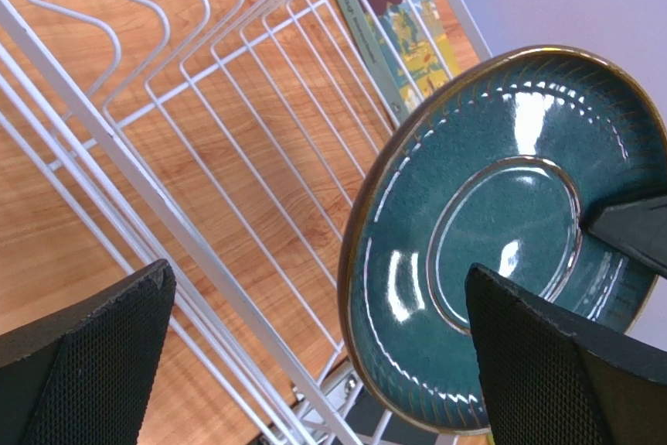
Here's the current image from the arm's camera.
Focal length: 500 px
> If you swept your gaze across the photo from one side edge to the other, which edge, right or left, should you start from to reach the grey-teal plate located at <534, 139> as early as possible?
Right.
> Would rotating the camera to the right push the grey-teal plate located at <534, 139> further from the centre of view?
No.
